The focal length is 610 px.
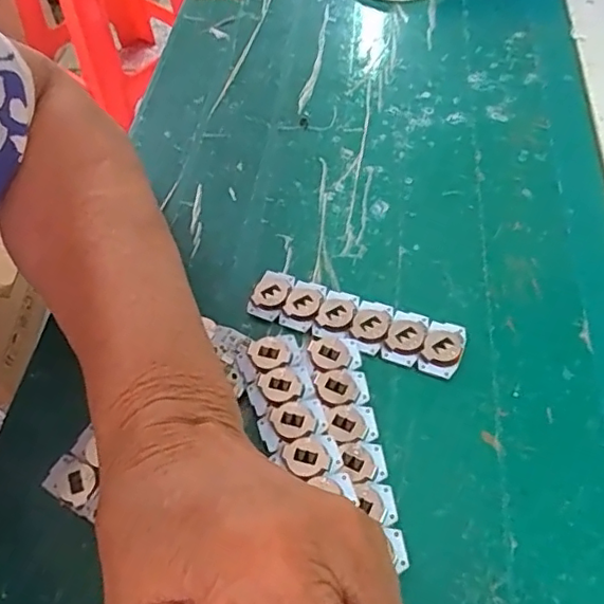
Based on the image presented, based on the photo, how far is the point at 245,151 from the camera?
39.3 cm

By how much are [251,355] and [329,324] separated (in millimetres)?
43

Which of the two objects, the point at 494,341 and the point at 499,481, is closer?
the point at 499,481

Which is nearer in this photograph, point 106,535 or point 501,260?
point 106,535

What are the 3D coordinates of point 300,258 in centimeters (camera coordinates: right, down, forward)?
(-0.1, -2.4, 34.0)

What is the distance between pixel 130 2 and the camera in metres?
1.76

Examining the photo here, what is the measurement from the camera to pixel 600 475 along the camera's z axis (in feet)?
0.86

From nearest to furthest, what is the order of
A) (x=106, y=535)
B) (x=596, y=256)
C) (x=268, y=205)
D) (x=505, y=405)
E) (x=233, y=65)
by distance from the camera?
(x=106, y=535) < (x=505, y=405) < (x=596, y=256) < (x=268, y=205) < (x=233, y=65)

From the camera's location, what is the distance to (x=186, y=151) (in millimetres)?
396

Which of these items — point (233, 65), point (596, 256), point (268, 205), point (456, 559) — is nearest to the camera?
point (456, 559)

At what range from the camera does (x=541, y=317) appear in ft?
1.01

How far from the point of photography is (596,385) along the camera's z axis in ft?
0.93

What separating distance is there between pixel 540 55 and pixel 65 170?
330 millimetres

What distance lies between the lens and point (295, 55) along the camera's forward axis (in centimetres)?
45.3

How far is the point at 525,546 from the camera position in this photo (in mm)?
246

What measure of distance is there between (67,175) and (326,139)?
0.18m

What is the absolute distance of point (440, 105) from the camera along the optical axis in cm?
41.0

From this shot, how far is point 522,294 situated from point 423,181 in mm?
94

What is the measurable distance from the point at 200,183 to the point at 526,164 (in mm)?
200

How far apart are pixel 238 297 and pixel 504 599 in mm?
180

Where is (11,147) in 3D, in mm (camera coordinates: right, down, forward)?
(-139, -74, 282)

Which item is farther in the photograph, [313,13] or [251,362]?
[313,13]

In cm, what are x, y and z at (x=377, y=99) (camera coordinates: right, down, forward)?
(5.1, -13.8, 41.7)
